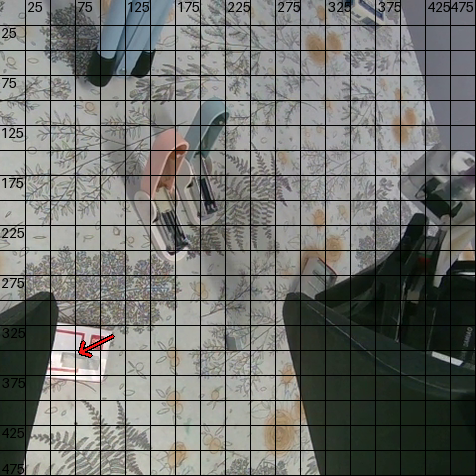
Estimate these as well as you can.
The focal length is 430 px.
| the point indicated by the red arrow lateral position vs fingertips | Left by 0.065m. |
